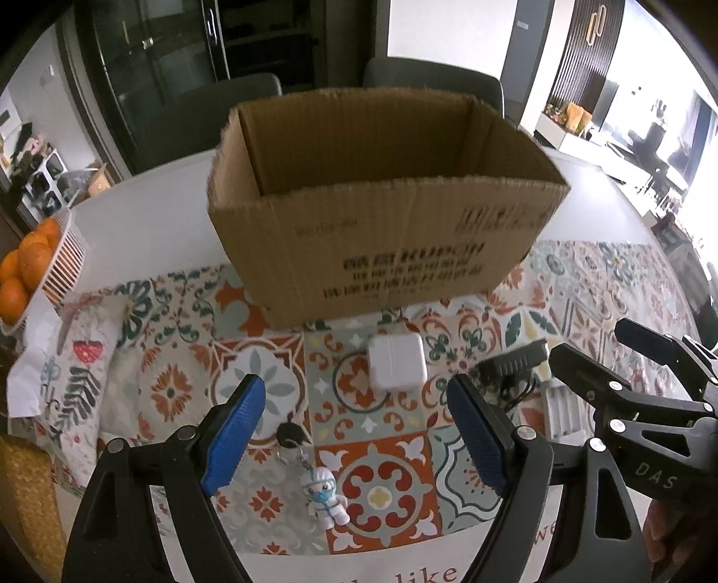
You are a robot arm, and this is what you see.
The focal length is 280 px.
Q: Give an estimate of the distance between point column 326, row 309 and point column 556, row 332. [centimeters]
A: 24.9cm
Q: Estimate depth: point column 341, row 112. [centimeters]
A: 20.3cm
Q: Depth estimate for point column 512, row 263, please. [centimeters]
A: 22.1cm
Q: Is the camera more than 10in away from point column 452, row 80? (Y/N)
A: Y
